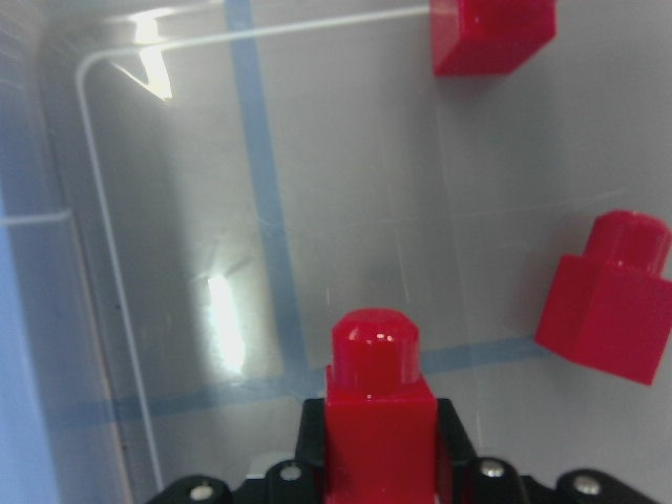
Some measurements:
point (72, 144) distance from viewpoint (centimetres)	18.9
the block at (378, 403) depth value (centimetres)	13.3
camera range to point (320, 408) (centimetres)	14.9
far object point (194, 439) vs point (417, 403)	point (194, 439)
